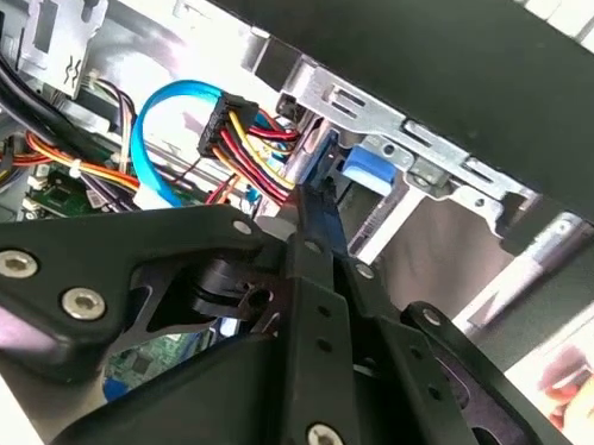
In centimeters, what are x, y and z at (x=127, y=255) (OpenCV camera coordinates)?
(-3.1, 0.6, 8.5)

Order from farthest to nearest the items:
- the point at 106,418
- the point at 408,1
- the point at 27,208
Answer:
the point at 27,208 → the point at 408,1 → the point at 106,418

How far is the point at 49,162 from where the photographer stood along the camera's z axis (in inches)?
11.70

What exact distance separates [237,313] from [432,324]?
0.160 ft

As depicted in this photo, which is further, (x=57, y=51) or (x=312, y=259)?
(x=57, y=51)

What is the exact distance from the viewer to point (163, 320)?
104 millimetres

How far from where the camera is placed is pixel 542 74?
4.83 inches

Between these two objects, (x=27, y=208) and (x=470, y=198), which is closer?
(x=470, y=198)

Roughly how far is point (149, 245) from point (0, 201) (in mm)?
336

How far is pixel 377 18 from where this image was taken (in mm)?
120

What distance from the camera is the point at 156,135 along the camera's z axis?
32.6cm

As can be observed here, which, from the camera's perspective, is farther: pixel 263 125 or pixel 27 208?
pixel 27 208

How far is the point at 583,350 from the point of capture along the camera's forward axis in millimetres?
388

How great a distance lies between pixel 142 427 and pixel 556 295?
0.461 ft

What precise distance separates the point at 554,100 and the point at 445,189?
4.2 centimetres

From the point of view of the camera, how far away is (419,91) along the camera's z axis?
5.02 inches

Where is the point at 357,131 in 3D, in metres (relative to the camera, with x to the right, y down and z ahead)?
(0.018, -0.026, 0.139)

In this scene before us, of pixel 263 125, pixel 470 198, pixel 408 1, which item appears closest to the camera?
pixel 408 1

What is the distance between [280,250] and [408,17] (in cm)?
6.6

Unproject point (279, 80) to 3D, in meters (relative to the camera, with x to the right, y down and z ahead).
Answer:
(-0.005, -0.040, 0.134)

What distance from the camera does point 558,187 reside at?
137mm

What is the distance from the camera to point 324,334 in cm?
8.5

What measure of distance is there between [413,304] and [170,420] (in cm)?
7.7
